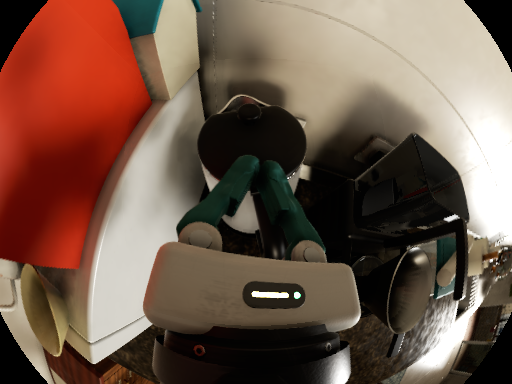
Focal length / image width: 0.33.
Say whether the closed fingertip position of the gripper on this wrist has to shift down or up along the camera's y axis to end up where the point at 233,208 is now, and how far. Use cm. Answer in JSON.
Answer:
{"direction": "down", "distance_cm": 2.5}

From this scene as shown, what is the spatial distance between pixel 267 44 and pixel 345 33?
10.3cm

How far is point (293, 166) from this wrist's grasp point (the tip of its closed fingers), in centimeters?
5.0

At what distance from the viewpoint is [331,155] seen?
350 mm

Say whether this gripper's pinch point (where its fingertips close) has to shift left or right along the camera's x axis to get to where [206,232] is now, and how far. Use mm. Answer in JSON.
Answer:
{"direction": "left", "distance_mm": 21}

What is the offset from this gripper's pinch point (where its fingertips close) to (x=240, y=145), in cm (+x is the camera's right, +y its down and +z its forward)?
(-1.6, -2.8, 3.7)

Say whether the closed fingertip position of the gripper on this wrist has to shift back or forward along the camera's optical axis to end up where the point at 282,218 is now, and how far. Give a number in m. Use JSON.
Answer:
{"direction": "back", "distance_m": 0.026}

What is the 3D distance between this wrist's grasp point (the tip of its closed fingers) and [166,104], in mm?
117

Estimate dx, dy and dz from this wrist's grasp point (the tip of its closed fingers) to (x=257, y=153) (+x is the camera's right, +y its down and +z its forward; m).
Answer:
(0.000, -0.020, 0.034)

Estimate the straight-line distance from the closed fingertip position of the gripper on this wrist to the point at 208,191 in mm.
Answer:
278

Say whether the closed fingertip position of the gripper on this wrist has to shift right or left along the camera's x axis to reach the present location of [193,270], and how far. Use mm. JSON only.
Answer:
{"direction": "left", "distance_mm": 18}

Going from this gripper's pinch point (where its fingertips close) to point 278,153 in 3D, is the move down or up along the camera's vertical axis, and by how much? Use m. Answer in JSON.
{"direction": "up", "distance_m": 0.020}

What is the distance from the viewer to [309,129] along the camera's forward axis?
0.299 meters

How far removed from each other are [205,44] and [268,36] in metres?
0.092

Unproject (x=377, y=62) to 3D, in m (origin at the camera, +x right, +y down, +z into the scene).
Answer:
(0.161, -0.172, 0.138)

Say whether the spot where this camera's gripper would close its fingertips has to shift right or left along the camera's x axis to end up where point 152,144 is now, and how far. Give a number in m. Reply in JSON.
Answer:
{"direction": "left", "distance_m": 0.099}

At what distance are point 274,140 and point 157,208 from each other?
0.497 ft

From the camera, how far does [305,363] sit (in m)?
0.021

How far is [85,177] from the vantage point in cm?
7.9

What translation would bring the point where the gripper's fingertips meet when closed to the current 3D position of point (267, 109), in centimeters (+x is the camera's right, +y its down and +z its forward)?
(1.2, -7.9, 5.9)
